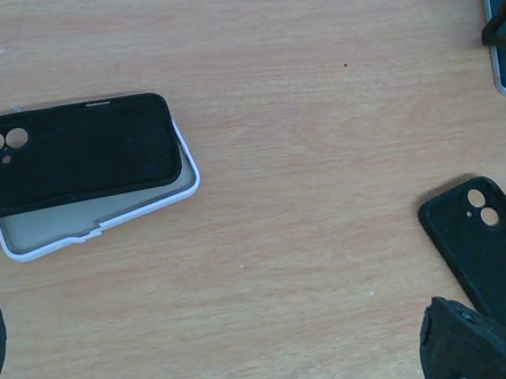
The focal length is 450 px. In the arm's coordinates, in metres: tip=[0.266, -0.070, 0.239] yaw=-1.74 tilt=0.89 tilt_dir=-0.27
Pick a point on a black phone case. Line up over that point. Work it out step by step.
Black phone case: at (89, 150)
Spot straight below the gripper: (172, 354)
Gap right in the picture ≈ -0.070 m
Gap up in the picture ≈ 0.141 m
Picture right, in the arm's axes = (cos(yaw), sin(yaw)) = (cos(-1.74), sin(-1.74)) = (-0.168, -0.986)
Picture up, in the arm's axes = (-sin(yaw), cos(yaw)) = (0.986, -0.168)
Move = gap right * picture right + gap up * picture up = -0.070 * (-0.168, -0.986) + 0.141 * (0.986, -0.168) = (0.151, 0.045) m
New position = tip + move = (0.266, -0.070) + (0.151, 0.045) = (0.417, -0.025) m
Length of the move = sqrt(0.151^2 + 0.045^2) = 0.158 m
Lined up to begin with (within 0.02 m)? 0.158 >= 0.02, so no
